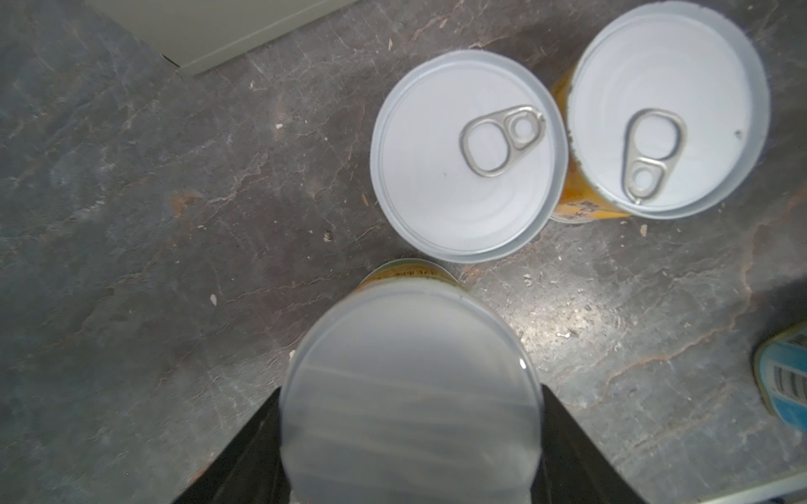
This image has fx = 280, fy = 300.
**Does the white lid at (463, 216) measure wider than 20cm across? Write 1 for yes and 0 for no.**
0

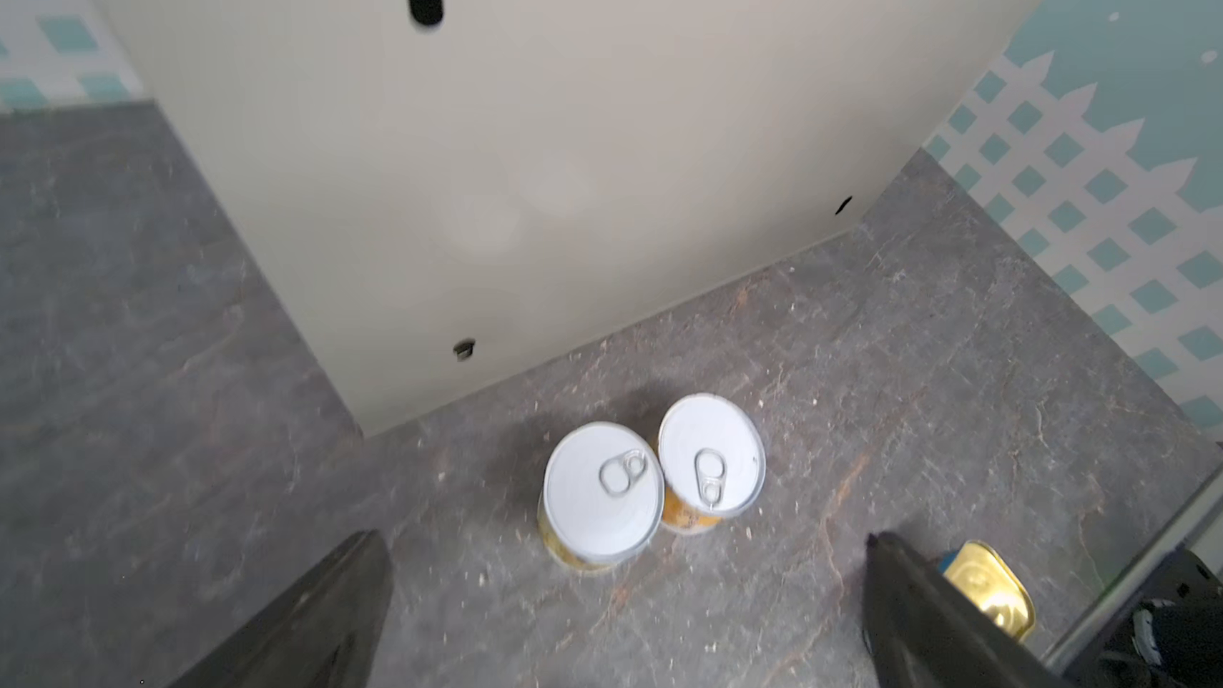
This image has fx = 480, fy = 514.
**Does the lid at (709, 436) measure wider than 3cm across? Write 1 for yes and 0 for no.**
1

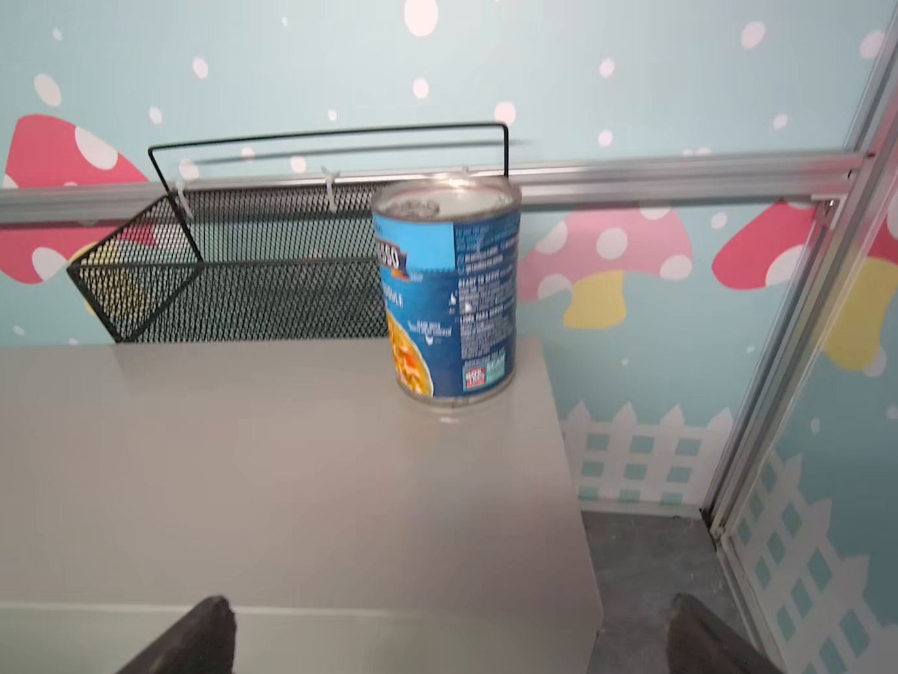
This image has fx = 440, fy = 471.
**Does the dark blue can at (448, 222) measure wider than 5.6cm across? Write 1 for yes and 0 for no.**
1

